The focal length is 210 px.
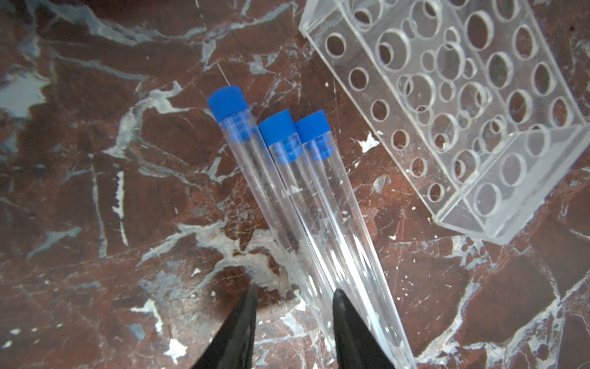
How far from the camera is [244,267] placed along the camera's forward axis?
4.23 inches

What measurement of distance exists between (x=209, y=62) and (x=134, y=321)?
0.393 ft

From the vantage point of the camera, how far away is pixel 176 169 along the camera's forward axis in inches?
3.84

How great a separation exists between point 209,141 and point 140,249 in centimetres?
5.7

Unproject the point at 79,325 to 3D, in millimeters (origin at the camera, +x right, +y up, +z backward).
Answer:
(-98, -60, -94)

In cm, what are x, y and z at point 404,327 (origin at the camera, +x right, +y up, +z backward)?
(7.0, -8.5, -13.1)

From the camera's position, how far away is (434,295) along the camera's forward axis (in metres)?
0.134

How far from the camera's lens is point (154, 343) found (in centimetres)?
10.2

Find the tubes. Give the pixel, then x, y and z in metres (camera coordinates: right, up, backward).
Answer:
(300, 198), at (0.003, -0.007, -0.110)

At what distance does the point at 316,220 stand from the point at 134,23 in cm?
11.9

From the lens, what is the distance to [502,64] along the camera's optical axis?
0.428 feet

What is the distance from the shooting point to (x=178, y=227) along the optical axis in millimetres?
100

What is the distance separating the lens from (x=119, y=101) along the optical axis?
0.091 meters

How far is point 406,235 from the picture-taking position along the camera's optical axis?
4.97 inches

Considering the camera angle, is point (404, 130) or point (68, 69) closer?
point (68, 69)

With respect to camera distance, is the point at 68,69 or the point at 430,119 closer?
the point at 68,69

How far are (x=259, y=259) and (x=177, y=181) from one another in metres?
0.054

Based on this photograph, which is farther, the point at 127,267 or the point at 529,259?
the point at 529,259
